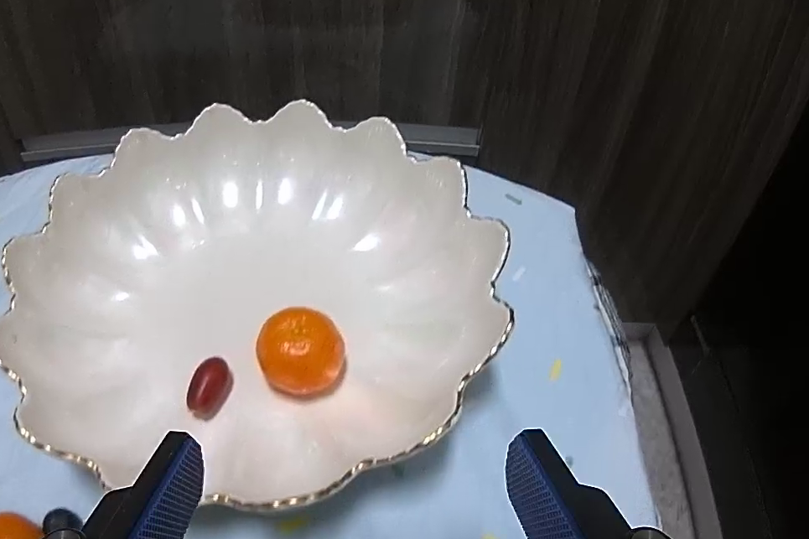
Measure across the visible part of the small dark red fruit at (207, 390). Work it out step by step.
Actual size ≈ 3.3 cm
Opposite edges: (195, 415), (223, 359)
Size in pixels = sqrt((223 - 195)^2 + (415 - 359)^2) = 63 px
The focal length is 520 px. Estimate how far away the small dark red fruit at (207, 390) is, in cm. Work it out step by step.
Distance = focal length * actual size / size in pixels = 520 * 3.3 / 63 = 27.2 cm
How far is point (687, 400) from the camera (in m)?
0.714
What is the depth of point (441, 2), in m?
0.437
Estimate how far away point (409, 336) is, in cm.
29.4
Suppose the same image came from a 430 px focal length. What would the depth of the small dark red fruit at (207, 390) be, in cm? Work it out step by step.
Distance = focal length * actual size / size in pixels = 430 * 3.3 / 63 = 22.5 cm
